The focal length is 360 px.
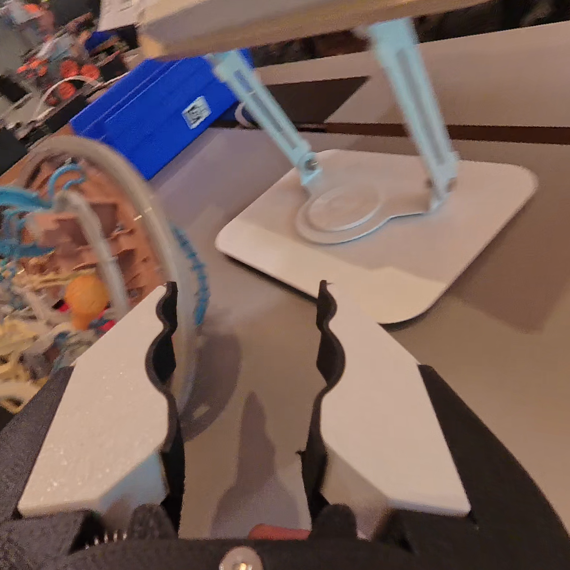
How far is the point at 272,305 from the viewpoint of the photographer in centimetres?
29.7

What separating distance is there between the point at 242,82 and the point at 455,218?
194mm

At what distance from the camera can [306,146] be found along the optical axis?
358 millimetres

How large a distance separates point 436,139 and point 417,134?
2.0 centimetres

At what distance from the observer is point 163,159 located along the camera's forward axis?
0.598 m

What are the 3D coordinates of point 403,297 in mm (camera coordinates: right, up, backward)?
(78, -10, -254)

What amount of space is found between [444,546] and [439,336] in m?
0.186

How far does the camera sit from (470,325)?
0.743ft

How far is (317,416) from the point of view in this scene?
78 mm

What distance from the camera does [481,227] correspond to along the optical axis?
27.0cm

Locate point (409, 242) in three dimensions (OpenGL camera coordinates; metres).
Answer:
(0.089, 0.029, -0.284)

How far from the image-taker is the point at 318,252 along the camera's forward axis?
31.1cm

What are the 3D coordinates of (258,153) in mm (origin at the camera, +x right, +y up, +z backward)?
(-38, 168, -492)

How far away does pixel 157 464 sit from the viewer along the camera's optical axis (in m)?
0.064

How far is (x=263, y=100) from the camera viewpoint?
317 millimetres

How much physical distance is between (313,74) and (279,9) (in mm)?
470
